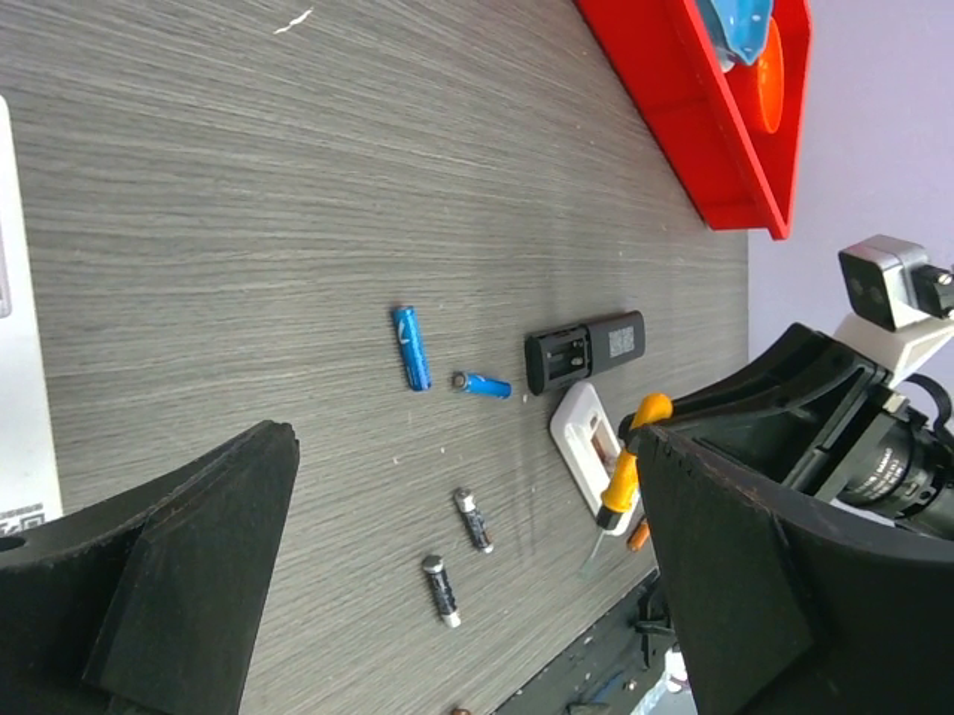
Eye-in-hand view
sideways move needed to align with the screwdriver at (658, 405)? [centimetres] Right by 10.1cm
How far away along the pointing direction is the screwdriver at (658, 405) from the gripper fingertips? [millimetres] Approximately 101mm
